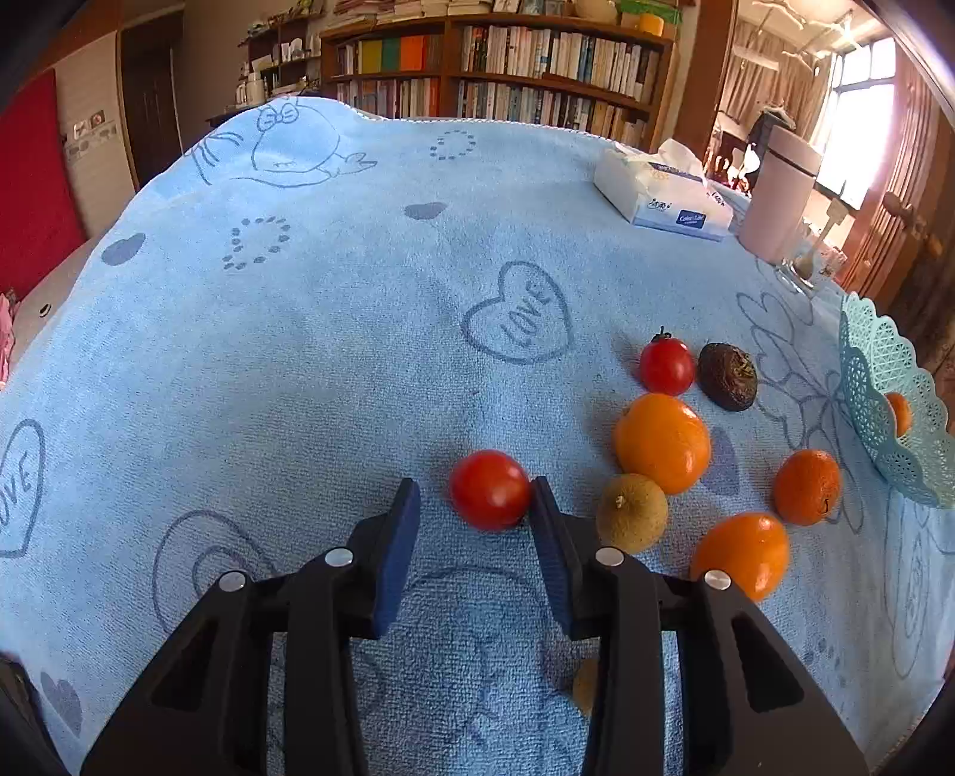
Input: Which of the wrinkly dark fruit at (727, 375) or the cherry tomato is the shorter distance from the camera?
Output: the cherry tomato
Input: Looking at the picture, what's the actual width of the cherry tomato?
Output: about 26 millimeters
Input: Which has more distance from the camera: the blue towel or the tan round fruit at (631, 511)?
Output: the blue towel
